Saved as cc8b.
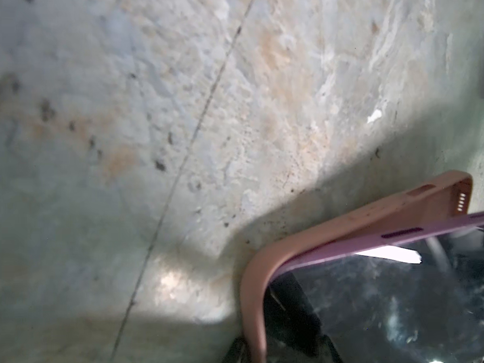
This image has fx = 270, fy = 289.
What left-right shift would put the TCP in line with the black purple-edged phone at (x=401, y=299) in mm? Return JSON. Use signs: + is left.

{"left_mm": -48}

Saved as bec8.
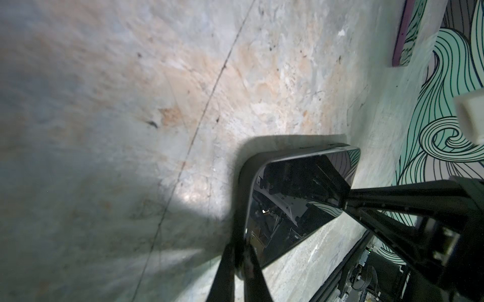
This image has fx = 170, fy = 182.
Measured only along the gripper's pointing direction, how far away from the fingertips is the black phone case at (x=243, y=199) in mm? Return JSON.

{"answer_mm": 8}

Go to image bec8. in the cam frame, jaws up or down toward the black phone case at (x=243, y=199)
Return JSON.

{"answer": "up"}

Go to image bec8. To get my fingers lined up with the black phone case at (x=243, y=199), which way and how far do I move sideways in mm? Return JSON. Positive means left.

{"left_mm": -4}

